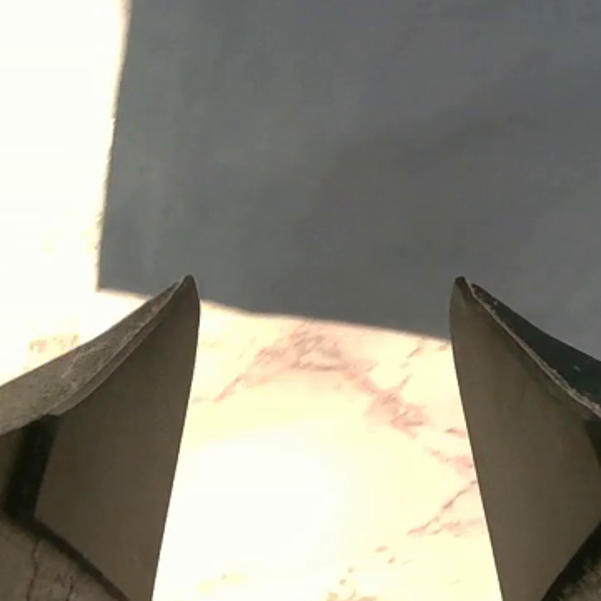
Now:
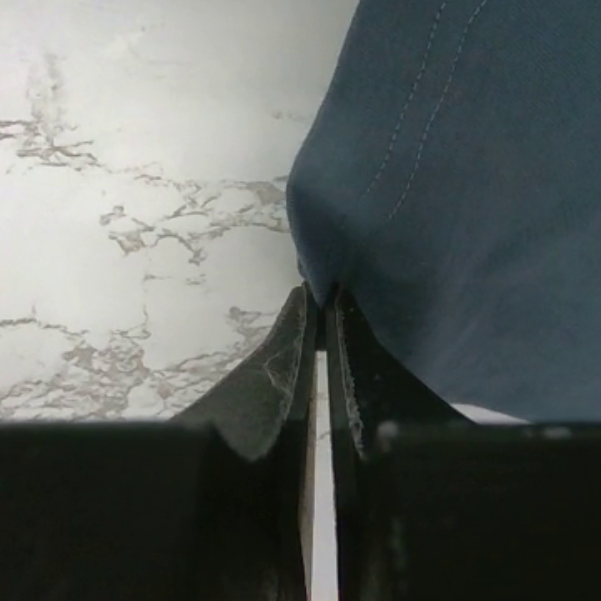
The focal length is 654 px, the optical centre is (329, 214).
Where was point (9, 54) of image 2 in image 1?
out of view
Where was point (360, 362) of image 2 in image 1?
on the gripper
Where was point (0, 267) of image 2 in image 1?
out of view
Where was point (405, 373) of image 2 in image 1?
on the gripper
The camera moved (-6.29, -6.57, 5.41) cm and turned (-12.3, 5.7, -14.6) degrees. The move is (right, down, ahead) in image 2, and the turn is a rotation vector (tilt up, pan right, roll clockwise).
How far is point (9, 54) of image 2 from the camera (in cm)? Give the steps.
In image 1: out of view, so can't triangulate
Depth by eye ≈ 11.8 cm
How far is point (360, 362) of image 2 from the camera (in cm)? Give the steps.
In image 1: it moves with the camera, so can't triangulate
Depth by eye ≈ 9.9 cm
